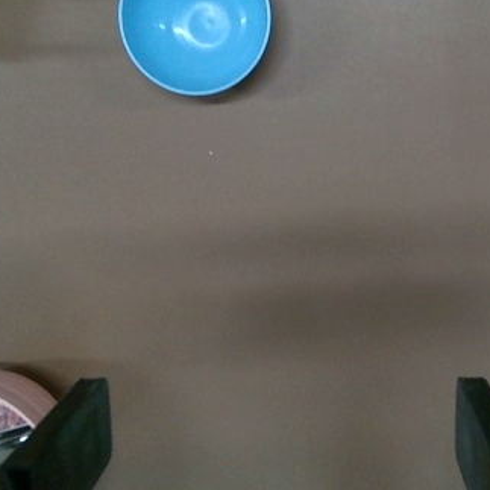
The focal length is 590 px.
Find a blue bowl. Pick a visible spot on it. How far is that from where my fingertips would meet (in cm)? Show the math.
Where the fingertips would meet: pixel (285, 391), depth ≈ 16.4 cm
Blue bowl: pixel (193, 9), depth ≈ 54.4 cm
Ahead = object depth - fingertip depth = 54.4 - 16.4 = 38.0 cm
Right of the fingertips ≈ -10.9 cm
Down from the fingertips ≈ -21.0 cm
Total distance = √(ahead² + right² + down²) = √(38.0² + (-10.9)² + (-21.0)²) = 44.8 cm
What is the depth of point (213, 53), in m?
0.549
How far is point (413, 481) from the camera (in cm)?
62.0
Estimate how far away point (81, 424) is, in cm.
13.3
